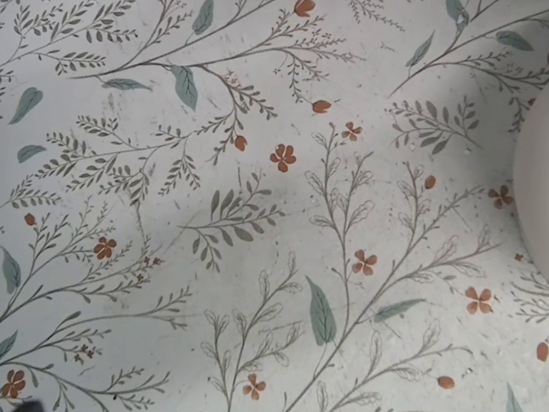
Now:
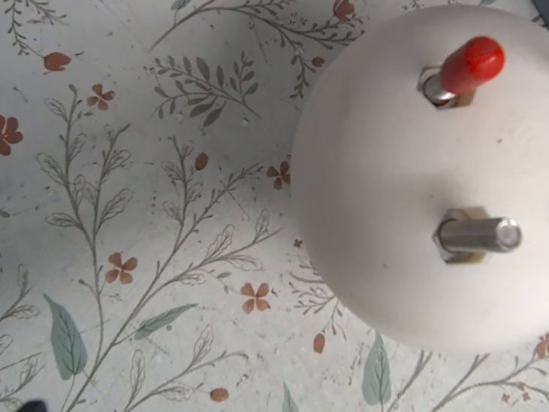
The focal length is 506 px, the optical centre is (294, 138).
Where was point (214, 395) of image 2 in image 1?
[441, 382]
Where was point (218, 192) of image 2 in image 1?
[444, 207]
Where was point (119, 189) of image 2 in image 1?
[364, 200]
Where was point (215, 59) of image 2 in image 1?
[442, 102]
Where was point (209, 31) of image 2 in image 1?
[437, 81]
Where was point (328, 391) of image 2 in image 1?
out of view
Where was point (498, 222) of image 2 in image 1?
out of view
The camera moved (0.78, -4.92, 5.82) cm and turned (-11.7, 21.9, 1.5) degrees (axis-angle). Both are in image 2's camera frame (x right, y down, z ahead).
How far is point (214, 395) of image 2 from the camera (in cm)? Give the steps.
In image 1: (441, 382)
Lens distortion: small, but non-square pixels can throw off triangulation
Depth by eye ≈ 23.0 cm
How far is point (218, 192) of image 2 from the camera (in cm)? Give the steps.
In image 1: (444, 207)
Lens distortion: small
Corrected for the turn = (444, 207) rotated by (11.7, -21.9, -1.5) degrees = (246, 100)
Disparity in y = 100 - 192 = -92 px
Pixels from centre = 100 - 138 = -38 px
Depth = (focal length * move down - pixels from centre * move ahead) / disparity = (506 * (-4.92) - (-38) * 5.82) / (-92) = (-2489.52 - (-221.16)) / (-92) = -2268.36 / (-92) = 24.7 cm
